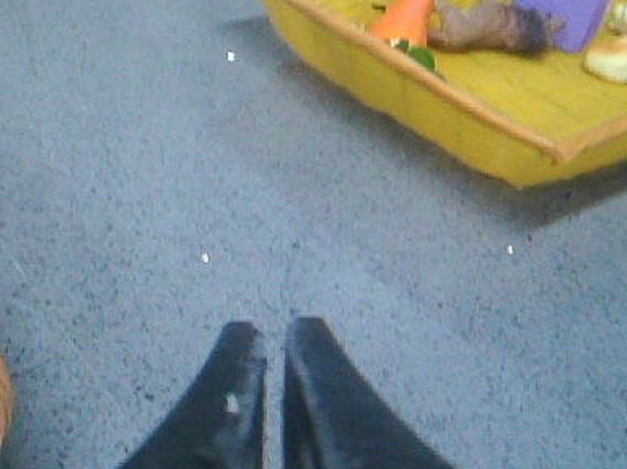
Where in the image do you see a brown root, and how far from the camera (in metres)? Answer in JSON.
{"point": [492, 25], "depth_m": 0.581}
